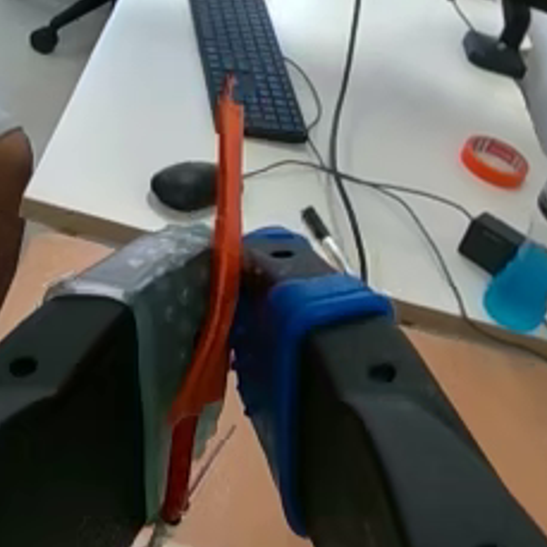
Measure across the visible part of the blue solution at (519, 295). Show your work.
Real size ≈ 9.4 cm
Edge pixels: (504, 326), (543, 247)
Size in pixels = √((543 − 504)² + (326 − 247)²) = 88 px
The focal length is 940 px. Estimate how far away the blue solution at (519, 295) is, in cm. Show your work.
Depth = focal length × real size / size in pixels = 940 × 9.4 / 88 = 100.4 cm
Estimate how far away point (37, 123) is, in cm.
212.3
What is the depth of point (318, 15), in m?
1.406
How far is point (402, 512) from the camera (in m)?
0.071
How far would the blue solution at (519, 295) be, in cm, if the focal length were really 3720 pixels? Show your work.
Depth = focal length × real size / size in pixels = 3720 × 9.4 / 88 = 397.4 cm
